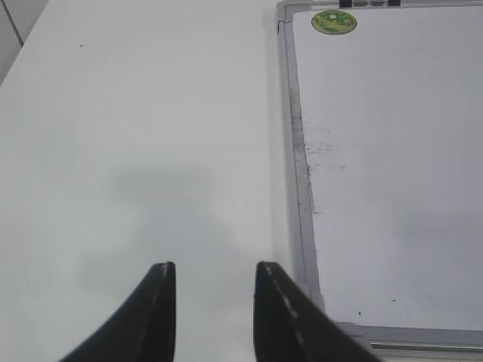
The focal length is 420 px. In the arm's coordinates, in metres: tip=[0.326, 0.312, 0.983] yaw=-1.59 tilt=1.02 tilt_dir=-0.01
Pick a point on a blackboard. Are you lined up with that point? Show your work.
Blackboard: at (379, 161)
Going straight down, the gripper lands: below the image
Offset right in the image ~ 0.154 m
Offset up in the image ~ 0.214 m
Image right, in the arm's axes = (cos(yaw), sin(yaw)) = (cos(-1.59), sin(-1.59)) = (-0.019, -1.000)
Image up, in the arm's axes = (-sin(yaw), cos(yaw)) = (1.000, -0.019)
Move = offset right * image right + offset up * image up = 0.154 * (-0.019, -1.000) + 0.214 * (1.000, -0.019) = (0.211, -0.158) m
Target = tip + move = (0.326, 0.312) + (0.211, -0.158) = (0.537, 0.154) m
Length of the move = sqrt(0.211**2 + (-0.158)**2) = 0.264 m
Lined up (within 0.02 m)? 0.264 >= 0.02, so no
